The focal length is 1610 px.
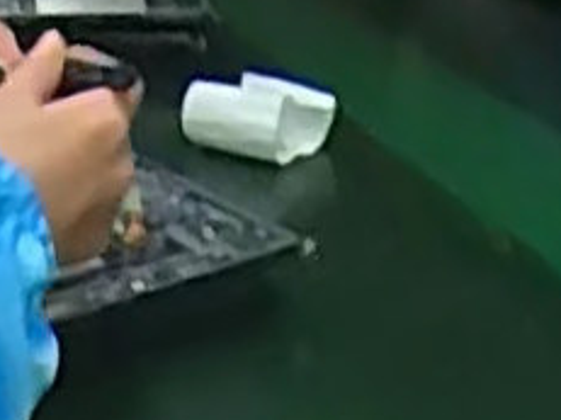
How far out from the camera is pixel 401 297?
31.65 inches

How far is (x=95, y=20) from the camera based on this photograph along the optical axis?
3.434ft

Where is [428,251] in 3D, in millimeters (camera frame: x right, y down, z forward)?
(77, 21, 839)

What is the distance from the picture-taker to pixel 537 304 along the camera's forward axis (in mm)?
786

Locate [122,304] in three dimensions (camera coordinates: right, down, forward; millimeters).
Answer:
(-67, 40, 680)

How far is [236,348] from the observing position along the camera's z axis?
718 millimetres

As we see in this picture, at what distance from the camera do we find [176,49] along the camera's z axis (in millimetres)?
1032

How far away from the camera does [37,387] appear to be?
1.887ft

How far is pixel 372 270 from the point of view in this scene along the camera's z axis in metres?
0.825

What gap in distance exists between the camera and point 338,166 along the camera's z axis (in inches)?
35.63

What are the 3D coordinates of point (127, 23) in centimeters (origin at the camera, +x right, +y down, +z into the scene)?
(-10.1, -12.3, 104.9)

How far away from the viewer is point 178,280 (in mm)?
693
